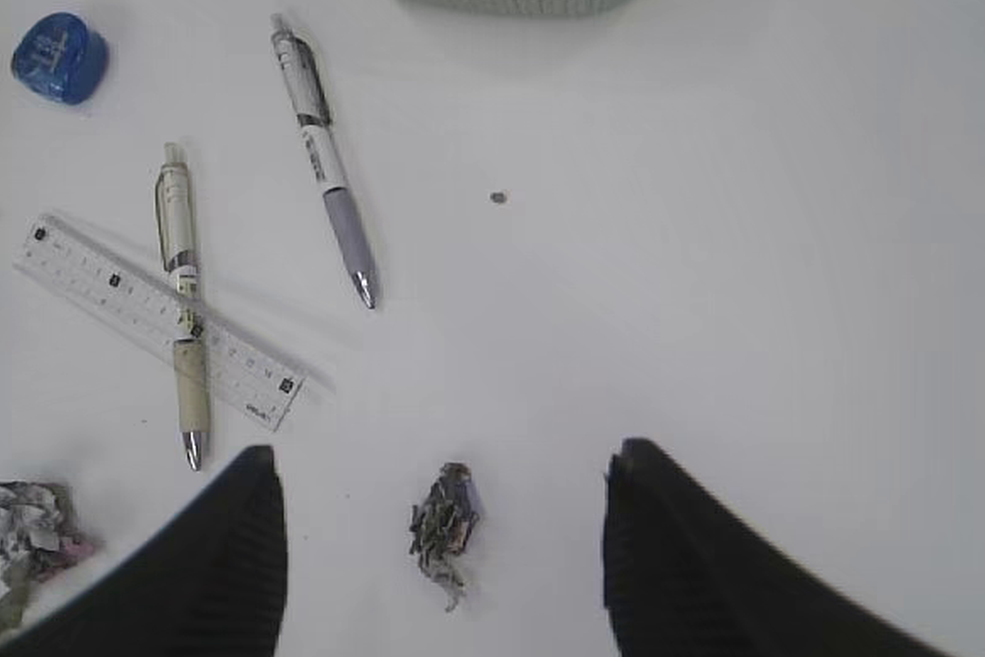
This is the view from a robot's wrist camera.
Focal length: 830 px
the blue sharpener at (59, 58) vert. offset from the gripper axis, wrist cam - 1.1 centimetres up.
jaw tips to the ruler at (81, 272) forward along the tool axis - 25.5 centimetres.
forward gap from the jaw tips along the gripper's pointing direction to the blue sharpener at (59, 58) - 30.7 centimetres.
gripper lateral delta to the ruler at (81, 272) - 15.9 centimetres left.
left or right from the gripper to the blue sharpener at (59, 58) - Left.
